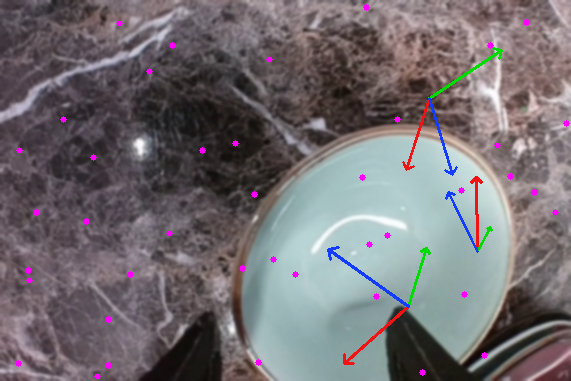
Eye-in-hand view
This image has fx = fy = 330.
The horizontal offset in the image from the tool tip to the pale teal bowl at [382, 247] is 3.6 cm to the right.
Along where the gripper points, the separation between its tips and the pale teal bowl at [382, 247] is 5.1 cm.
